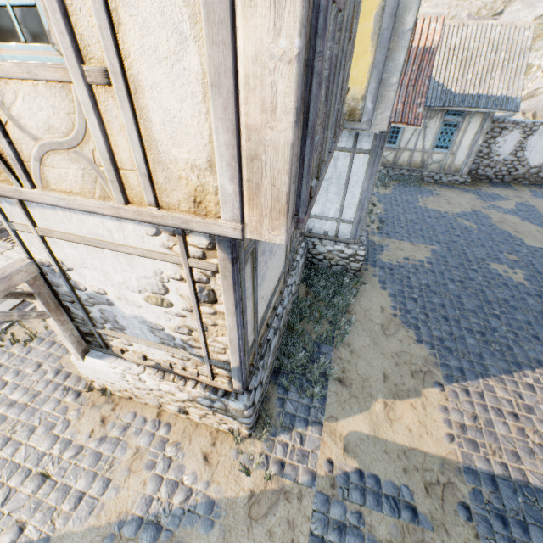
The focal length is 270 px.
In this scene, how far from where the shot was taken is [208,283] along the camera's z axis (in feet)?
9.73

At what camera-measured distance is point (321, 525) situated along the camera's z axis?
12.6 ft

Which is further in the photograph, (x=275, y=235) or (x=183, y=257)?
(x=183, y=257)

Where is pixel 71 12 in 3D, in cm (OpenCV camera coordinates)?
(-116, -150, 158)

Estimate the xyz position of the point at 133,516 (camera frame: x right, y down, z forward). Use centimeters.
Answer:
(-196, 348, 386)

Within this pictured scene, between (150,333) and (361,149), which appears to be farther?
(361,149)

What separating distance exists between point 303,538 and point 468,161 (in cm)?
1666

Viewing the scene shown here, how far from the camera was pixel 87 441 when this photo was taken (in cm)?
457

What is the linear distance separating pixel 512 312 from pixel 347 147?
614 cm

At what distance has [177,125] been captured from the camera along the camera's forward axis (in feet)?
5.92

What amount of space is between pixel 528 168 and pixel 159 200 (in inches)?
757

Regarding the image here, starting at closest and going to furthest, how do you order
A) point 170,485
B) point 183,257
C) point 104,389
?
point 183,257, point 170,485, point 104,389

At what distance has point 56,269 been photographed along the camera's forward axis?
3574 millimetres

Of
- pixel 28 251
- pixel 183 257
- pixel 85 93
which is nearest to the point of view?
pixel 85 93

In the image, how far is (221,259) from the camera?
2637 mm

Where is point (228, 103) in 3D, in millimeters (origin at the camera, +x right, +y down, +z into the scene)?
(-252, -991, 1598)

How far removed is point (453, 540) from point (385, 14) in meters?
7.92

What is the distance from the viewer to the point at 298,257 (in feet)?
23.4

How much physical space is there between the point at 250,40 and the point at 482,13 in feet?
148

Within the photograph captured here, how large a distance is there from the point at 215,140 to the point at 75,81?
100cm

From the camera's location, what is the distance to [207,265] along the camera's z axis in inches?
108

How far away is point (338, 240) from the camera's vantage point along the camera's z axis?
7.73 m
